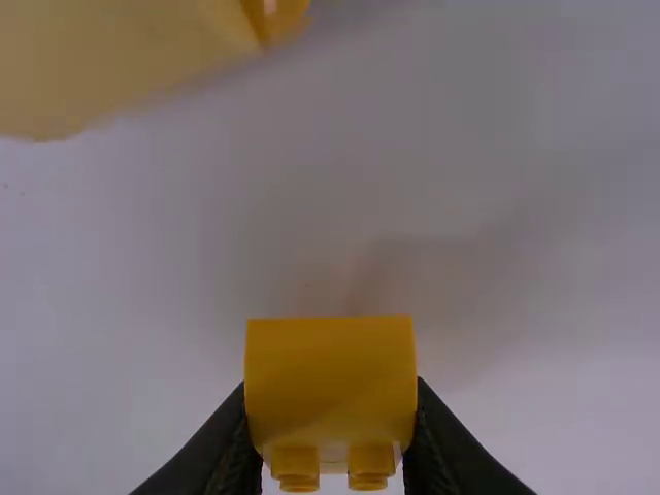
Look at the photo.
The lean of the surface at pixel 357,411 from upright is 56 deg.
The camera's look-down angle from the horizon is 53 deg.
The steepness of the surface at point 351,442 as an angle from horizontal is 1 deg.
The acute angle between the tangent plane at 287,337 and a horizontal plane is 56 deg.
